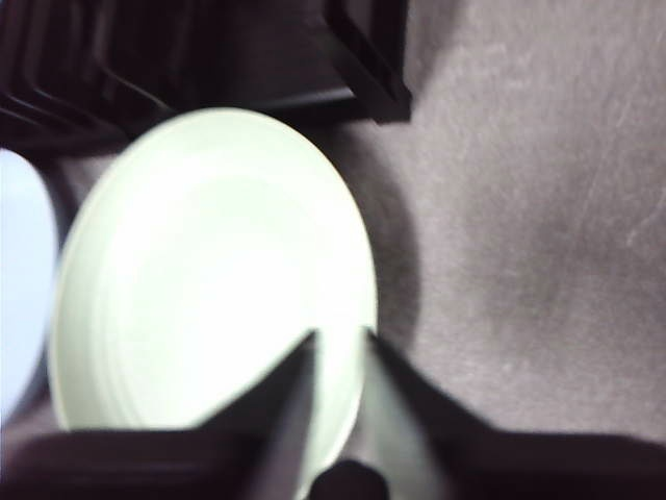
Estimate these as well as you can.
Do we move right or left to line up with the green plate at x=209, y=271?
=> Left, that's it.
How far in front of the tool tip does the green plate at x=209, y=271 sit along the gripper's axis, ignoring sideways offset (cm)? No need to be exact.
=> Around 12 cm forward.
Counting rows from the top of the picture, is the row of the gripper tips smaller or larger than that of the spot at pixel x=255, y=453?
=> The row number is smaller for the gripper tips.
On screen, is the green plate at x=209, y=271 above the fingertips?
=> Yes.
